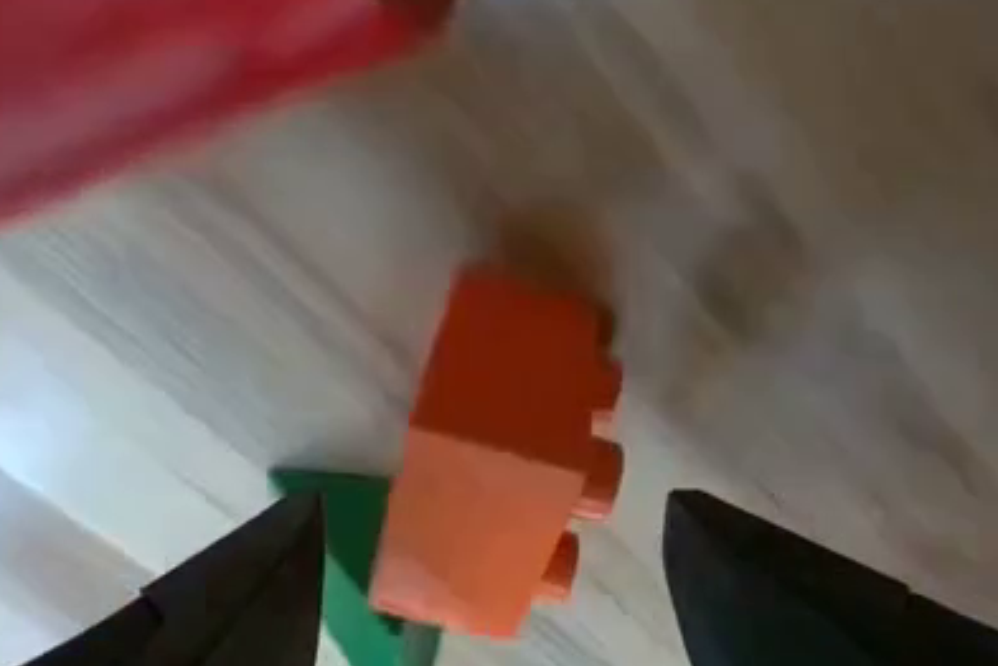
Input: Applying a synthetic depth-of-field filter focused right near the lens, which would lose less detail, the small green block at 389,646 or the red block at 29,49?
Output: the red block
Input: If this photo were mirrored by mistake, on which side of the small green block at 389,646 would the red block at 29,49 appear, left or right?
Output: right
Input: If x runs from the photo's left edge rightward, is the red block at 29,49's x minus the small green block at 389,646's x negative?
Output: yes
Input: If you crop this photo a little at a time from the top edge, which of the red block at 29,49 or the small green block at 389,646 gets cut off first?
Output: the red block
